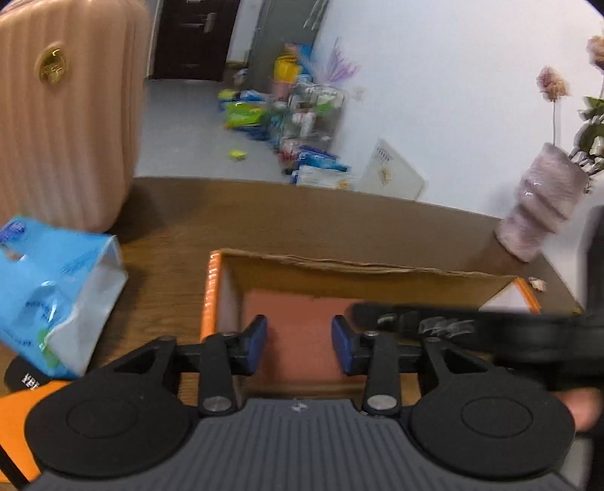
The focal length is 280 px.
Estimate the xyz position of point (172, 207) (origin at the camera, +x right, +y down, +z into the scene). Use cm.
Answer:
(-14.4, -5.0, 29.2)

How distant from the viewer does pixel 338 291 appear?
0.694 feet

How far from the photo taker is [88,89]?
0.129m

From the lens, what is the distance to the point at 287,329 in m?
0.182

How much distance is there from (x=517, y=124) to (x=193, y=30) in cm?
423.0

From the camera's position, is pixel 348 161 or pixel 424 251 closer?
pixel 424 251

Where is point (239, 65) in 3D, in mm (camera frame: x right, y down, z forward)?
(-922, -2787, 3465)

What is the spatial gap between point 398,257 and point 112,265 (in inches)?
12.15

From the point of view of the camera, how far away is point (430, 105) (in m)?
0.969

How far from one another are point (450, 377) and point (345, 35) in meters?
2.255

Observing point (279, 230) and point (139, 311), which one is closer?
point (139, 311)

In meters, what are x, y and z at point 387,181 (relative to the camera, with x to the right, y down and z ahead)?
(0.402, -0.329, 1.249)

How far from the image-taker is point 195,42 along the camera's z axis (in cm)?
304.8

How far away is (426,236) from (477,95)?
0.766 meters

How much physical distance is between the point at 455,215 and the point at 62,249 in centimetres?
58.6

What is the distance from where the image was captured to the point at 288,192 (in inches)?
14.66

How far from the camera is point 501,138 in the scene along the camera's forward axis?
0.678 meters

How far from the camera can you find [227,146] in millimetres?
2081

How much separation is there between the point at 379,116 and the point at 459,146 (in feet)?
1.935

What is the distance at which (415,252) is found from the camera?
35.4cm

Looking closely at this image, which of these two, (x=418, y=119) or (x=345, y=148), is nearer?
(x=418, y=119)

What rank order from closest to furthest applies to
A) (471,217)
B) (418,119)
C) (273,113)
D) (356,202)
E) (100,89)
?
(100,89) → (356,202) → (471,217) → (418,119) → (273,113)

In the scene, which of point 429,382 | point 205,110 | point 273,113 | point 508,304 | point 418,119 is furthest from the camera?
point 205,110
